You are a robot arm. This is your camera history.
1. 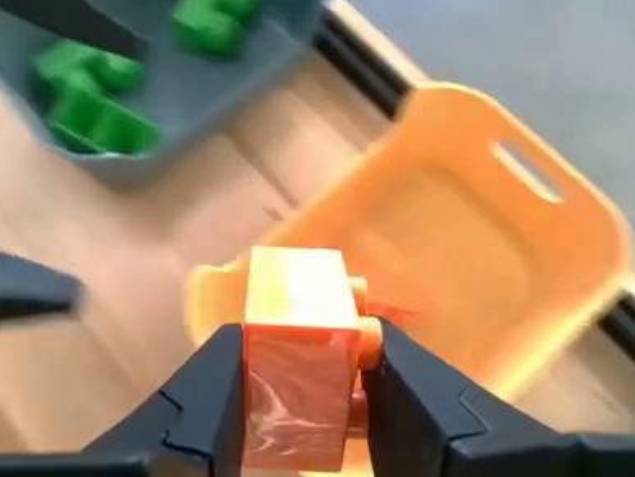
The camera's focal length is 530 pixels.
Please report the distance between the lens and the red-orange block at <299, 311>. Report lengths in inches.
3.6 inches
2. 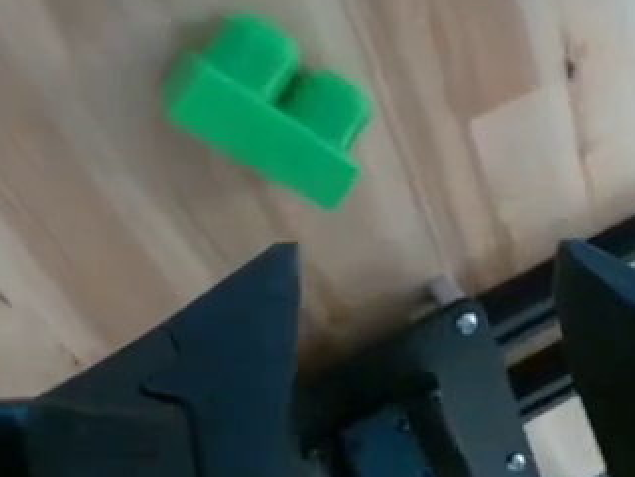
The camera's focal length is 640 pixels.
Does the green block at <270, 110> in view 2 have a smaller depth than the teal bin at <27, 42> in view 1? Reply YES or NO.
YES
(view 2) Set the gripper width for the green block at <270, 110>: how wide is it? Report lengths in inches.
2.3 inches
